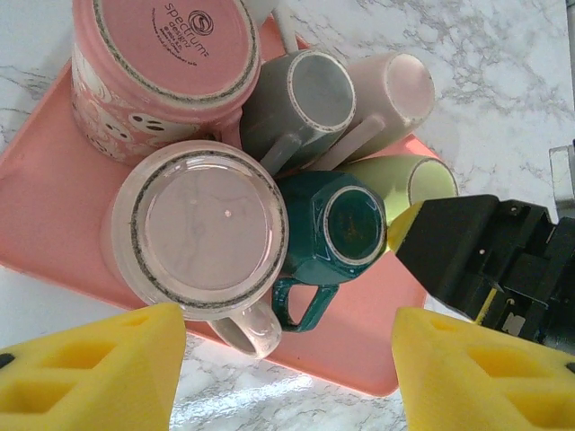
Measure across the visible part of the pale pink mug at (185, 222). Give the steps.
Physical size ≈ 8.2 cm
Edge pixels: (119, 189), (279, 270)
Size in the image = √((279 - 119)² + (270 - 189)²) = 179 px
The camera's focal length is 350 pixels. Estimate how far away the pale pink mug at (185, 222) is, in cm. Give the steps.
Depth = focal length · physical size / size in the image = 350 · 8.2 / 179 = 16.0 cm
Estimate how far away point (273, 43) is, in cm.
31.5
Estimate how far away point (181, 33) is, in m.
0.162
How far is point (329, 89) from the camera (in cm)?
21.9
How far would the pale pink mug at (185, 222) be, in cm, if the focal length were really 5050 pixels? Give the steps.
Depth = focal length · physical size / size in the image = 5050 · 8.2 / 179 = 231.3 cm
